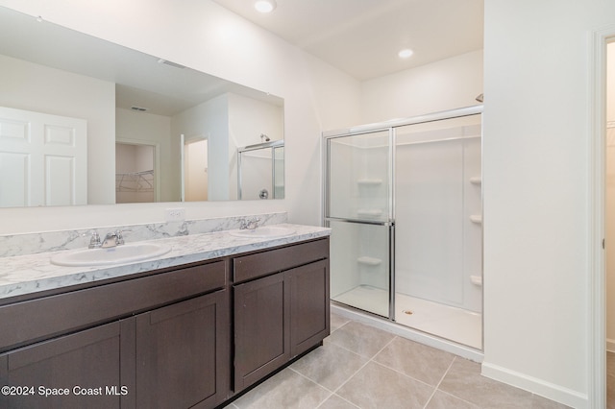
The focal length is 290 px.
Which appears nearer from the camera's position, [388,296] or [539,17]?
[539,17]

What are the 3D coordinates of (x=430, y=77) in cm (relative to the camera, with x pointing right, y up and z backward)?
(132, 136, -308)

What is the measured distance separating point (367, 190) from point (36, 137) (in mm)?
2475

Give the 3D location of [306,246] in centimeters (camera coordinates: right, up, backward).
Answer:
(-1, -29, -201)

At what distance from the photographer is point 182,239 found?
71.1 inches

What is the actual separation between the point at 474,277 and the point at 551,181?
141 cm

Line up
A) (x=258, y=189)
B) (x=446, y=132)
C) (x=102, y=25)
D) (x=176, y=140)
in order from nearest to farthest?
(x=102, y=25) < (x=176, y=140) < (x=258, y=189) < (x=446, y=132)

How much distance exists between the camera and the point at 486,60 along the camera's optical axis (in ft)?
6.14

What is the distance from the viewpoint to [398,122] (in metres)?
2.46

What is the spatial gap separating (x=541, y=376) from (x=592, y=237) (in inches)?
34.4

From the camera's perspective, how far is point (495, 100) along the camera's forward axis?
1839 millimetres

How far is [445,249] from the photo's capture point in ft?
9.78

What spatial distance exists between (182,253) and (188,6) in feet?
5.49

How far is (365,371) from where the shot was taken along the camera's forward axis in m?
1.93

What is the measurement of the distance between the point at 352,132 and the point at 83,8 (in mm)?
2094

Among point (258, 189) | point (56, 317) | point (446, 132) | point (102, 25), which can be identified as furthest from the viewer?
point (446, 132)

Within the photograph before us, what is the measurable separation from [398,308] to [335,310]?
0.63 meters

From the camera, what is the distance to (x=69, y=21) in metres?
1.48

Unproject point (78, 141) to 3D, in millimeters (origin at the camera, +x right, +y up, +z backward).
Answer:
(-1231, 338, -1551)

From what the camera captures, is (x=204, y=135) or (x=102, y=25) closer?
(x=102, y=25)

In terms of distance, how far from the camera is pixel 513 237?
5.87 feet

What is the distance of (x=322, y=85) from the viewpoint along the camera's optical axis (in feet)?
10.00

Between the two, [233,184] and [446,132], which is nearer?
[233,184]
